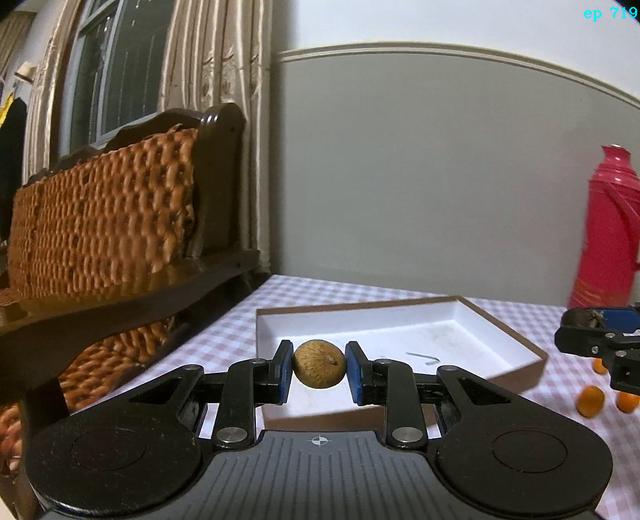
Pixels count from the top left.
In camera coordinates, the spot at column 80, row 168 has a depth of sixty-nine centimetres.
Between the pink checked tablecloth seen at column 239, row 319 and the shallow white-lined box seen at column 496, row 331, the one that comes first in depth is the shallow white-lined box.
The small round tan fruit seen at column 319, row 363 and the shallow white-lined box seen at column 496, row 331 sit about thirty-five centimetres from each other.
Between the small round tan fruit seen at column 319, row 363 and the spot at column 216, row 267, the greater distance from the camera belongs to the spot at column 216, row 267.
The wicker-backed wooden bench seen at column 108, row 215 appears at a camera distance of sixty-one centimetres.
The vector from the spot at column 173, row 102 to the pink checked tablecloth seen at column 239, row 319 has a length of sixty centimetres.
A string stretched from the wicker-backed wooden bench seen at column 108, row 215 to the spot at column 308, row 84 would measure fifty-nine centimetres.
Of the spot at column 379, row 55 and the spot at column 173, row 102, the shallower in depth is the spot at column 379, row 55.
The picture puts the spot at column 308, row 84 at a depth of sixty centimetres.
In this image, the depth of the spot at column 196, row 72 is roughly fifty-seven centimetres.
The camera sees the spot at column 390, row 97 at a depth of fifty-five centimetres.
